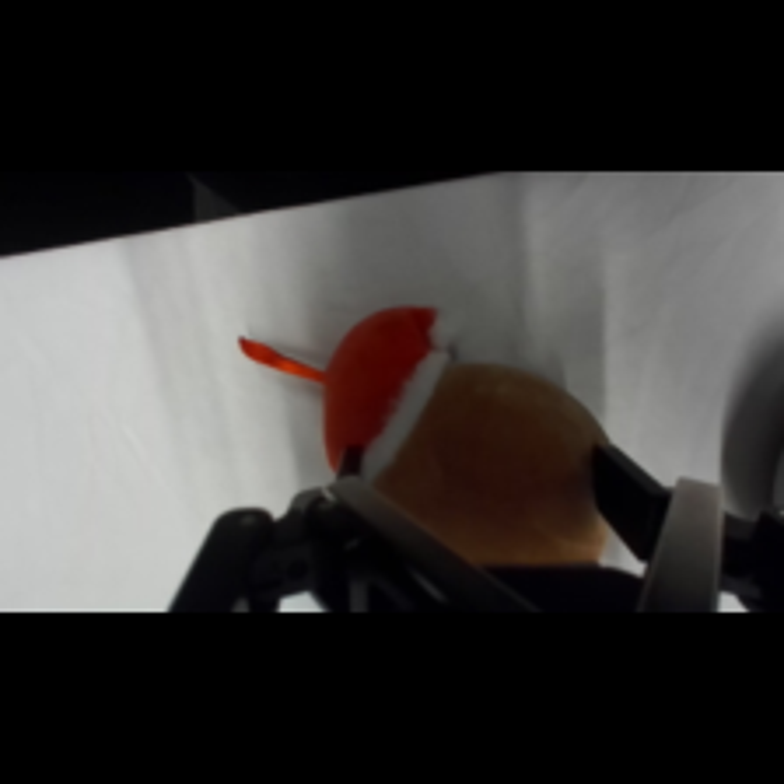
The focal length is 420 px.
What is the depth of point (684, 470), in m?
0.215
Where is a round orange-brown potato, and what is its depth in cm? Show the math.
Location: (495, 467)
Edge pixels: (422, 417), (602, 531)
Size in pixels = sqrt((602 - 422)**2 + (531 - 417)**2) = 213 px
True size ~ 7.1 cm
Depth = focal length * true size / size in pixels = 420 * 7.1 / 213 = 14.0 cm
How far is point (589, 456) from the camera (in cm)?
14.4
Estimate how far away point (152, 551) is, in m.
0.227
